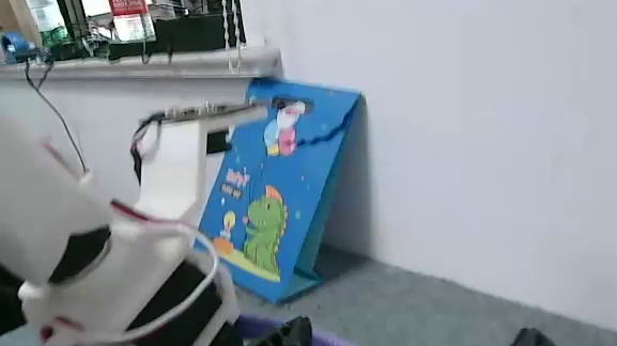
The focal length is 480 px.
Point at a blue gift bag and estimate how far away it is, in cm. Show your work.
Position in the image: (280, 193)
Edge pixels: (250, 291), (298, 84)
Apparent size = sqrt((298 - 250)^2 + (291 - 84)^2) = 212 px
Actual size ≈ 25.4 cm
Depth = focal length * actual size / apparent size = 480 * 25.4 / 212 = 57.5 cm
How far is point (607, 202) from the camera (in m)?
0.428
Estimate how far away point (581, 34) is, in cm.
39.0
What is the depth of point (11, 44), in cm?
104.8
